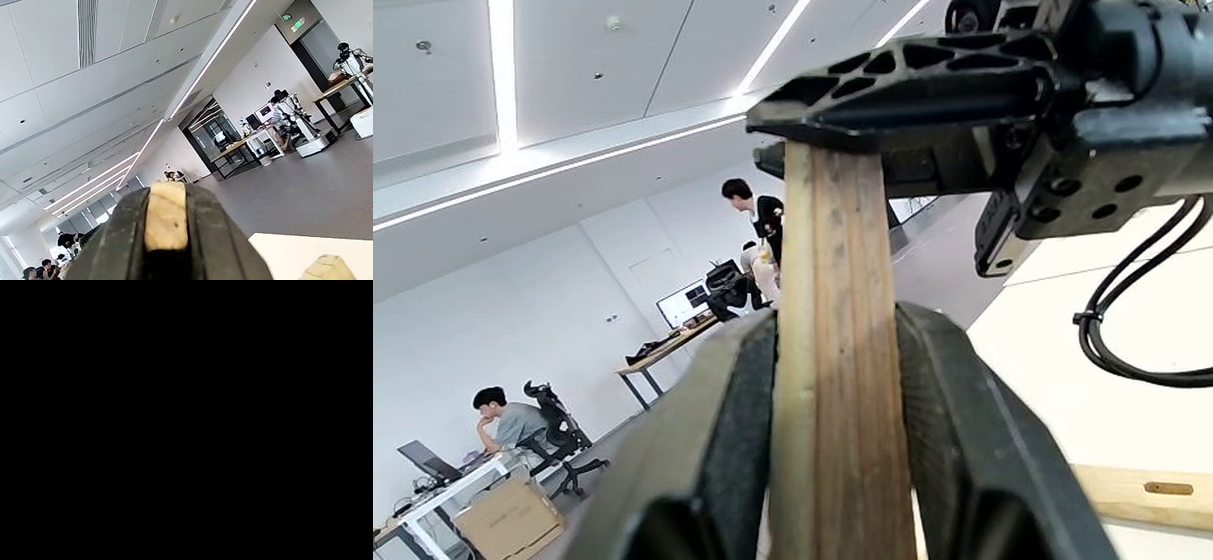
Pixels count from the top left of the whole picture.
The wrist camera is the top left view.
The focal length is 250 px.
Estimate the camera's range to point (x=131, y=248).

That's 2.3 inches.

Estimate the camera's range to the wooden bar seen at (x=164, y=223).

That's 2.8 inches.

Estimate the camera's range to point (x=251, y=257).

That's 2.4 inches.

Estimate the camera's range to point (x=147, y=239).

That's 2.6 inches.

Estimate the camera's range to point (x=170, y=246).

That's 2.6 inches.

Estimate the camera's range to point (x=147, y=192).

That's 3.3 inches.

